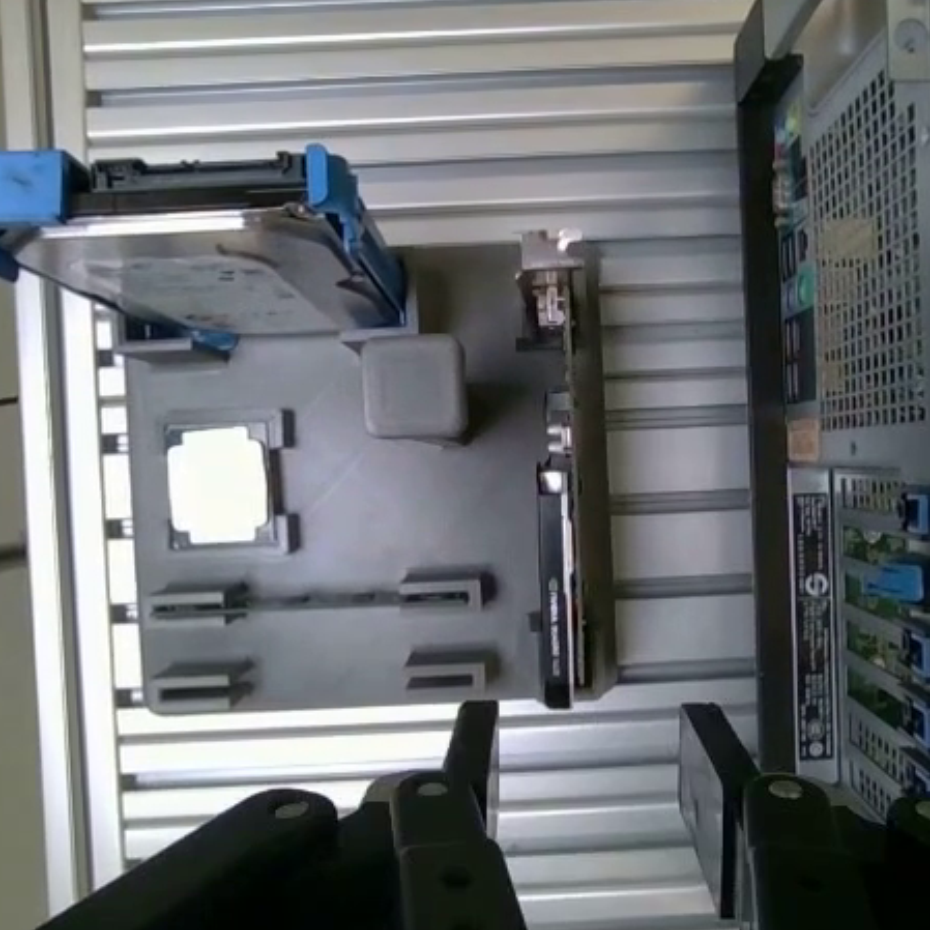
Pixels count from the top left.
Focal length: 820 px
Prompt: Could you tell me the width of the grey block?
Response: About 2.9 centimeters.

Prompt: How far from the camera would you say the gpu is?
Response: About 29.9 centimeters.

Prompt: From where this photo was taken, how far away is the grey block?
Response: About 23.3 centimeters.

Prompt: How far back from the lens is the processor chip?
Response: About 35.5 centimeters.

